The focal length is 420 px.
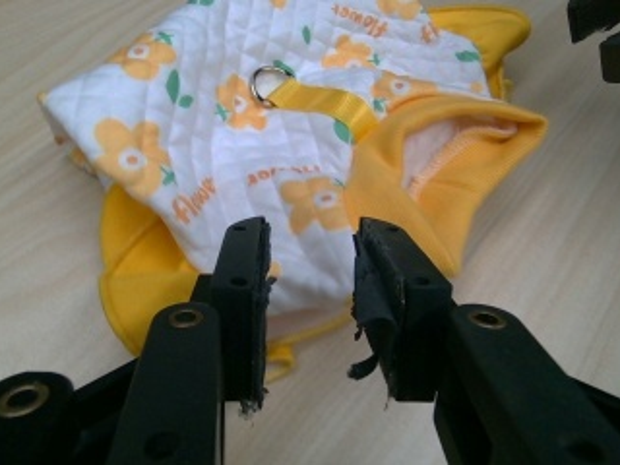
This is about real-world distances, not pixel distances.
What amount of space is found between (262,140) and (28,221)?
10.2cm

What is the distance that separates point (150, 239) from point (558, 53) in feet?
0.931

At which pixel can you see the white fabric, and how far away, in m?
(206, 146), 0.163 m

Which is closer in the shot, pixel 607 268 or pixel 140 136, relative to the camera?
pixel 140 136

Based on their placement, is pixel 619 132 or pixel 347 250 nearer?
pixel 347 250

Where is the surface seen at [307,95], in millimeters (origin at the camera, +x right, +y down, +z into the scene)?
(-2, -62, 190)

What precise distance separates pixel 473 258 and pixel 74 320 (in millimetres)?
164

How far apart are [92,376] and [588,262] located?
21.3 centimetres

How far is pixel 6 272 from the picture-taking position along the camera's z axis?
15.1cm

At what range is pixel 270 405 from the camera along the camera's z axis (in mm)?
145

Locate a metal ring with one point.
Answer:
(266, 82)

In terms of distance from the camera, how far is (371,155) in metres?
0.167

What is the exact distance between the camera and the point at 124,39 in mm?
225

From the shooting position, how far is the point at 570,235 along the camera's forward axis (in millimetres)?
207

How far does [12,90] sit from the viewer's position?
7.65 inches

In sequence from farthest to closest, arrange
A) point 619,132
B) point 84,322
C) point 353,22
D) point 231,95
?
point 619,132 > point 353,22 > point 231,95 > point 84,322

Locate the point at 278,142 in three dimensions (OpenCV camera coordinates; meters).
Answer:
(-0.014, -0.038, 0.175)

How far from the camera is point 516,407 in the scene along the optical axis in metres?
0.054

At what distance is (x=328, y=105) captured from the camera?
7.13 inches
